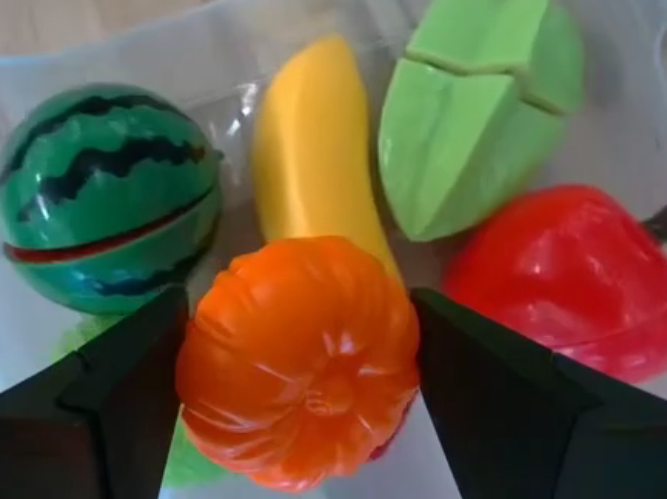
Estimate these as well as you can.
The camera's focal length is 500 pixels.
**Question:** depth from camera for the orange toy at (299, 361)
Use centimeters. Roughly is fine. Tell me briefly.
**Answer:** I'd say 9 centimeters.

